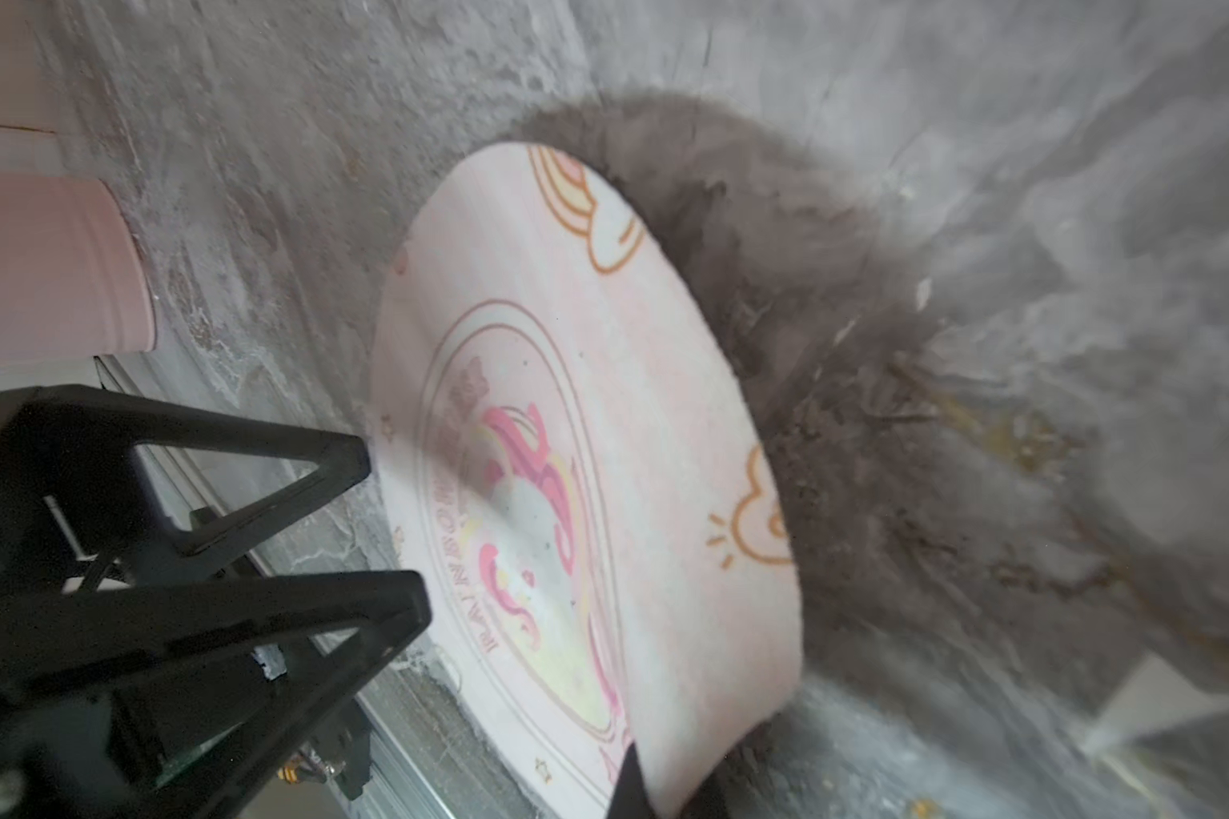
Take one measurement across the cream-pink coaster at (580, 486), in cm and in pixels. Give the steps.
Real size ≈ 12.4 cm
Edges: (454, 169), (689, 794)
Size in pixels = √((689 - 454)² + (794 - 169)²) = 668 px
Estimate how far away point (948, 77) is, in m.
0.068
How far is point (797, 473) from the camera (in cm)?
9.6
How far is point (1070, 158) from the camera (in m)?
0.063
